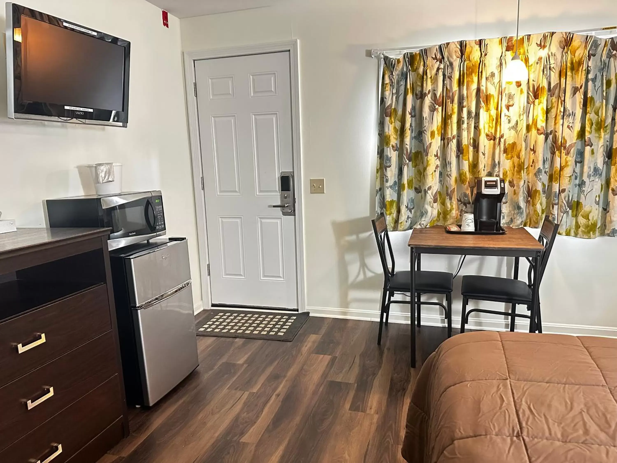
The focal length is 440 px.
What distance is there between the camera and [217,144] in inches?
145

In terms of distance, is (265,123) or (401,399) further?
(265,123)

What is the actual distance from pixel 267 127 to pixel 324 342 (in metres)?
1.74

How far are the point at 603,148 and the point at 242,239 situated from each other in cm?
271

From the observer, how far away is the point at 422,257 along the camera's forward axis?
11.1 feet

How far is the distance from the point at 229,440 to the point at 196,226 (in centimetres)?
209

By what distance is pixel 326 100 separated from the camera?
3.40 m

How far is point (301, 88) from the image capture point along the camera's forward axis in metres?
3.44

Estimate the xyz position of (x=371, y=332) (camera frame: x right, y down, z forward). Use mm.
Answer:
(472, 763, 3336)

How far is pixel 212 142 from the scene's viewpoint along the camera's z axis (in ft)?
12.1

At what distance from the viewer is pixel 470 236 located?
283 centimetres

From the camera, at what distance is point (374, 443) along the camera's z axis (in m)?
2.06

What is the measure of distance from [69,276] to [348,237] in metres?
2.07

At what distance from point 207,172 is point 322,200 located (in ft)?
3.37

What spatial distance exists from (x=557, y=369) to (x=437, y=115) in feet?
6.78

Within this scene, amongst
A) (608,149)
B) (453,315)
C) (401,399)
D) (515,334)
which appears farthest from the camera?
(453,315)

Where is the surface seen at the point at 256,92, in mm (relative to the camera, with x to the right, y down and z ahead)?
(-419, -1108, 3539)

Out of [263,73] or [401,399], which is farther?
[263,73]

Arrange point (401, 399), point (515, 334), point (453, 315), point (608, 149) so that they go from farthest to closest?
point (453, 315) > point (608, 149) > point (401, 399) > point (515, 334)

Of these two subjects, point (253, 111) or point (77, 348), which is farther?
point (253, 111)

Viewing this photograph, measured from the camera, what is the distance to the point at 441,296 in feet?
11.0

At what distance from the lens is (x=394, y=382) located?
2.60 metres

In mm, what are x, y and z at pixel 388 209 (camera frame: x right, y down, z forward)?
(594, -161, 3289)
